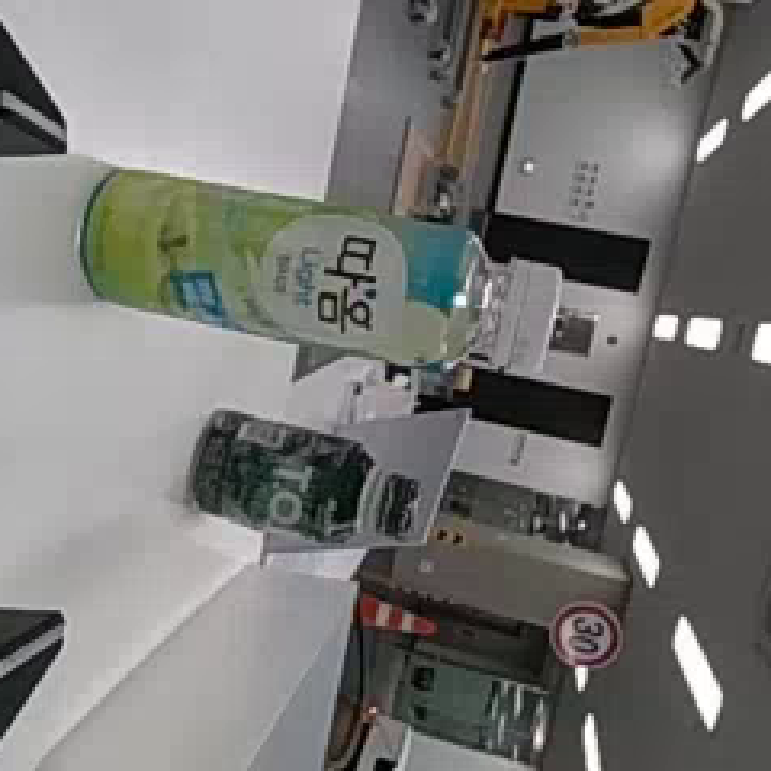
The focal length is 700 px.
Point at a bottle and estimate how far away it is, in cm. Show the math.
Location: (361, 281)
Edges: (304, 342), (331, 206)
Size in pixels = sqrt((331 - 304)^2 + (342 - 206)^2) = 139 px
Physical size: about 4.9 cm
Distance = focal length * physical size / size in pixels = 700 * 4.9 / 139 = 24.7 cm
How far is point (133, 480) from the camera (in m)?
0.351
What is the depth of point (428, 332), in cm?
23.9
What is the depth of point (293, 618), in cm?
49.8
